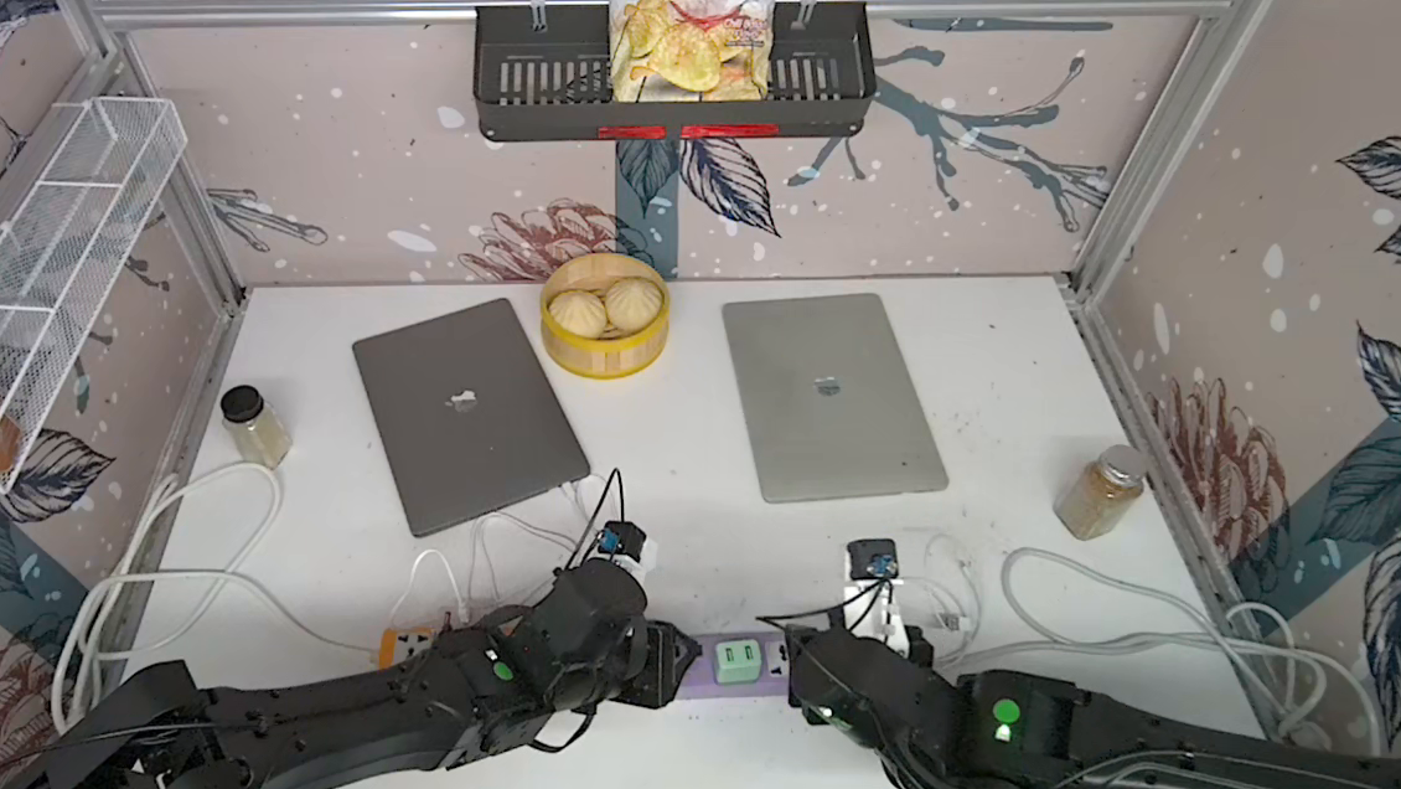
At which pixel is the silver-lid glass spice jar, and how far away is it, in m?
(1100, 494), 0.927 m
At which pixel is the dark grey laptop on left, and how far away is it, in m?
(470, 424), 1.080 m
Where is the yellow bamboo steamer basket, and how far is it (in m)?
(605, 315), 1.131 m
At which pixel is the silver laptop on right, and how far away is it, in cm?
(830, 401), 109.1 cm
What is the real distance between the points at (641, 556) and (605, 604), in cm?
13.8
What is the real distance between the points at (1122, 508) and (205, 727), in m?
0.885
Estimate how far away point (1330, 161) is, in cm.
85.0
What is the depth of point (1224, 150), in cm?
100.5
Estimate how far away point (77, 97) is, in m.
0.915
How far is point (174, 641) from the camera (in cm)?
91.2
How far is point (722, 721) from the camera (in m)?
0.858
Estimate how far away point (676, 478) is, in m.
1.039
